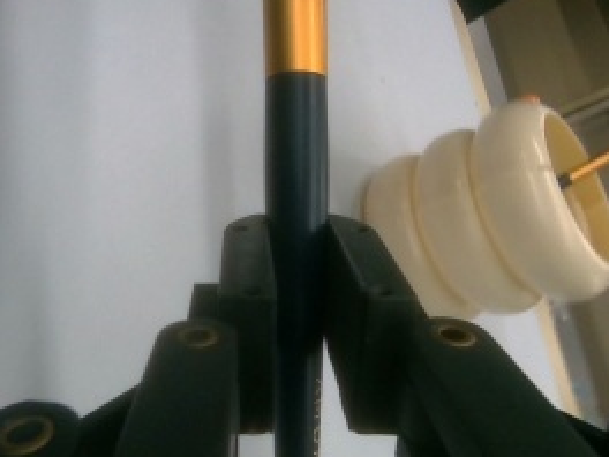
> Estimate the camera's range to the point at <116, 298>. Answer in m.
0.164 metres.
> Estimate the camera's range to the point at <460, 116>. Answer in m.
0.445 metres.
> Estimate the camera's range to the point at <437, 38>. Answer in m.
0.455 metres.
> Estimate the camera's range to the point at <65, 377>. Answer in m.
0.144 metres.
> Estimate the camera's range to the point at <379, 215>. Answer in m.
0.268 metres.
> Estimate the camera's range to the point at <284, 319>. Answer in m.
0.090 metres.
